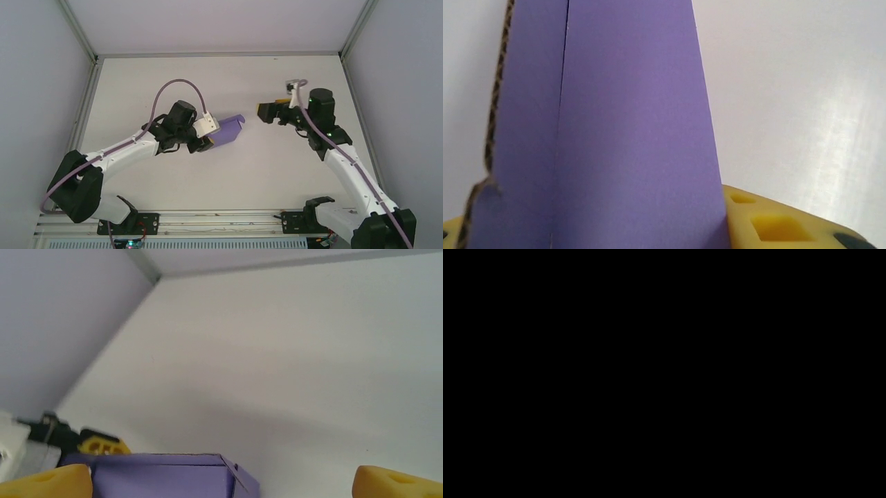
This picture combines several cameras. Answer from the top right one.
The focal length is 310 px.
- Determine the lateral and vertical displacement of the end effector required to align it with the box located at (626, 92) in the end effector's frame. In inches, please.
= 0.2 to the left, 1.4 up
